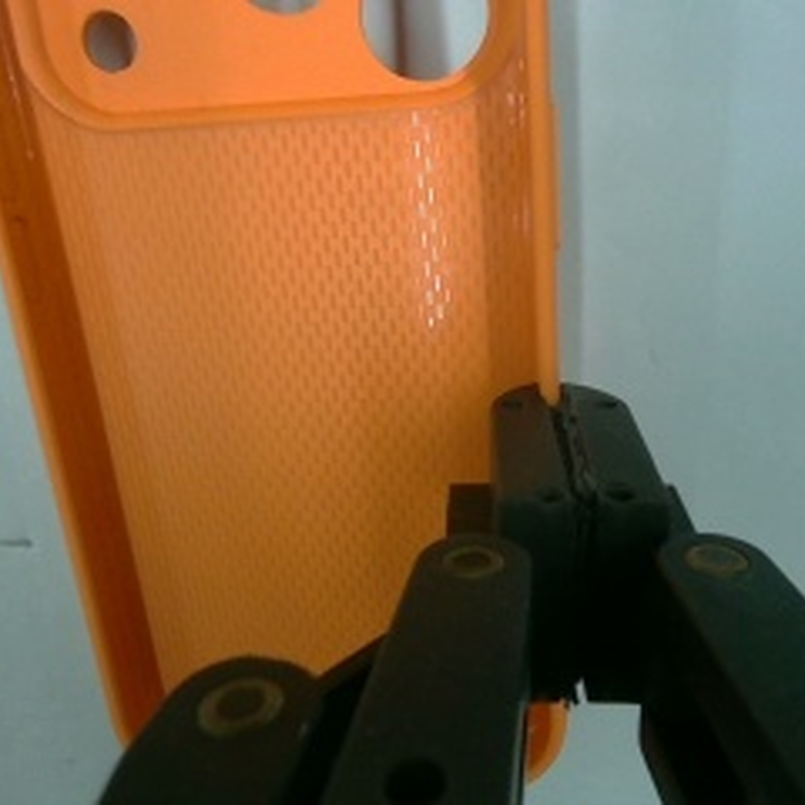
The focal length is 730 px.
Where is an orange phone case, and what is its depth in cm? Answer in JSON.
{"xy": [273, 209], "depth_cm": 9.7}
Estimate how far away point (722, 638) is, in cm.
5.8
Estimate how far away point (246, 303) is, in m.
0.100
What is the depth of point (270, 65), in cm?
9.3
